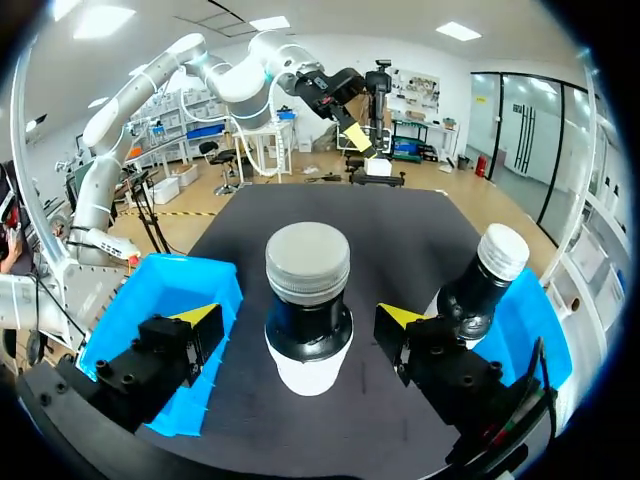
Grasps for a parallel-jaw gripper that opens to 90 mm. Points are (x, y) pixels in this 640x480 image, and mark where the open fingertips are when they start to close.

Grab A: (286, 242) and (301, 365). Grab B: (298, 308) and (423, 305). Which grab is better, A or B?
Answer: A

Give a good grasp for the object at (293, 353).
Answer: [[248, 298], [369, 295]]

